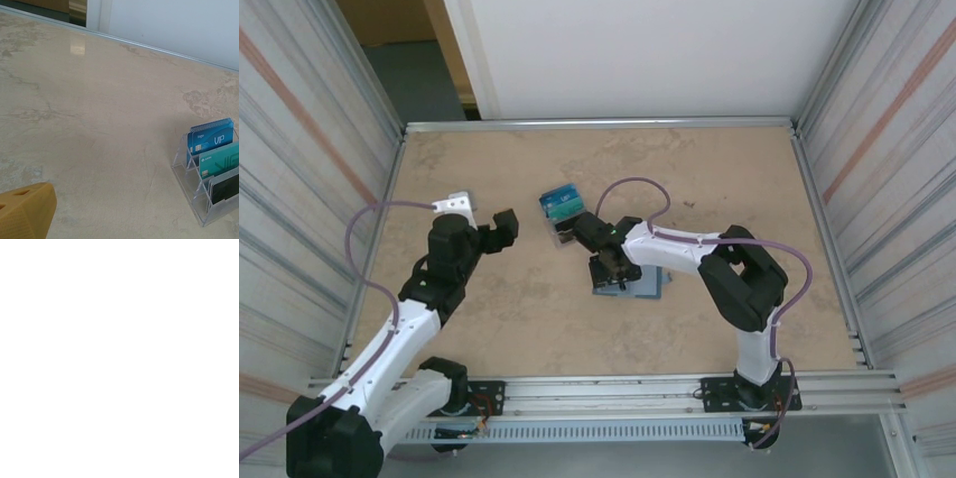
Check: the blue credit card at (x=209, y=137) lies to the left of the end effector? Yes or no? No.
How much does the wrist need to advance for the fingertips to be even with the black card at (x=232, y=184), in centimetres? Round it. Approximately 14 centimetres.
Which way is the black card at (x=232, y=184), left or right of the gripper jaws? Right.
